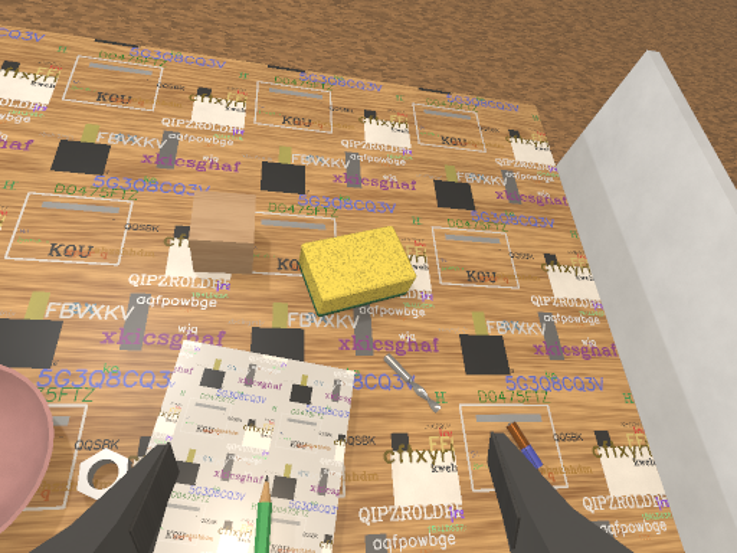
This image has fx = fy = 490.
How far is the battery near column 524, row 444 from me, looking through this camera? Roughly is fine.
453 mm

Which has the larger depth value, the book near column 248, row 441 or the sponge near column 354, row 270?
the sponge

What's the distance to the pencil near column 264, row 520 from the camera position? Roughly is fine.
353 mm

